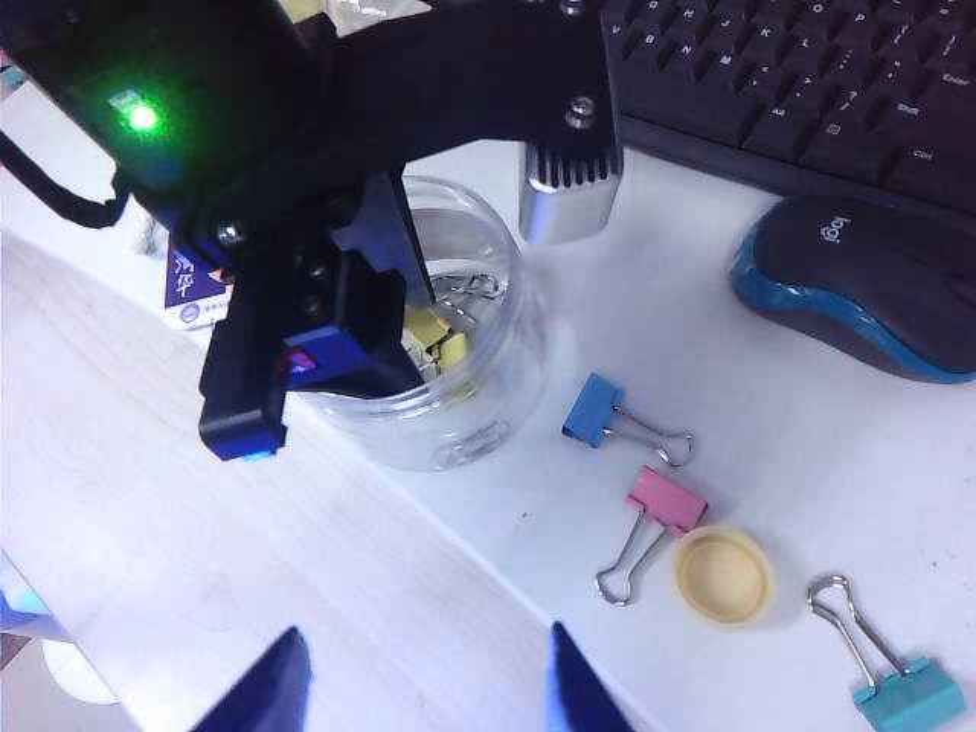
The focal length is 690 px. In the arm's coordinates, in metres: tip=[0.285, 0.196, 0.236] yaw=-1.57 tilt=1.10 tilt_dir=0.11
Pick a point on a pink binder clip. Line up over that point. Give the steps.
Pink binder clip: pixel (679, 510)
Where the gripper would land: (571, 724)
Error right in the image ≈ 0.042 m
Error up in the image ≈ 0.067 m
Image right, in the arm's axes = (cos(yaw), sin(yaw)) = (cos(-1.57), sin(-1.57)) = (0.001, -1.000)
Image up, in the arm's axes = (-sin(yaw), cos(yaw)) = (1.000, 0.001)
Move = error right * image right + error up * image up = 0.042 * (0.001, -1.000) + 0.067 * (1.000, 0.001) = (0.067, -0.042) m
Goal = tip + move = (0.285, 0.196) + (0.067, -0.042) = (0.352, 0.154) m
Length of the move = sqrt(0.067^2 + (-0.042)^2) = 0.079 m
Lined up already (within 0.02 m)? 0.079 >= 0.02, so no
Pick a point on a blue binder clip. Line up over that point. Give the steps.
Blue binder clip: pixel (598, 404)
Where the gripper would land: (571, 724)
Error right in the image ≈ 0.016 m
Error up in the image ≈ 0.110 m
Image right, in the arm's axes = (cos(yaw), sin(yaw)) = (cos(-1.57), sin(-1.57)) = (0.001, -1.000)
Image up, in the arm's axes = (-sin(yaw), cos(yaw)) = (1.000, 0.001)
Move = error right * image right + error up * image up = 0.016 * (0.001, -1.000) + 0.110 * (1.000, 0.001) = (0.110, -0.016) m
Goal = tip + move = (0.285, 0.196) + (0.110, -0.016) = (0.395, 0.180) m
Length of the move = sqrt(0.110^2 + (-0.016)^2) = 0.111 m
Lined up already (within 0.02 m)? 0.111 >= 0.02, so no
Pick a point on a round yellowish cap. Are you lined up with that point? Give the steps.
Round yellowish cap: pixel (723, 572)
Where the gripper would land: (571, 724)
Error right in the image ≈ 0.054 m
Error up in the image ≈ 0.046 m
Image right, in the arm's axes = (cos(yaw), sin(yaw)) = (cos(-1.57), sin(-1.57)) = (0.001, -1.000)
Image up, in the arm's axes = (-sin(yaw), cos(yaw)) = (1.000, 0.001)
Move = error right * image right + error up * image up = 0.054 * (0.001, -1.000) + 0.046 * (1.000, 0.001) = (0.046, -0.054) m
Goal = tip + move = (0.285, 0.196) + (0.046, -0.054) = (0.331, 0.142) m
Length of the move = sqrt(0.046^2 + (-0.054)^2) = 0.071 m
Lined up (within 0.02 m)? 0.071 >= 0.02, so no
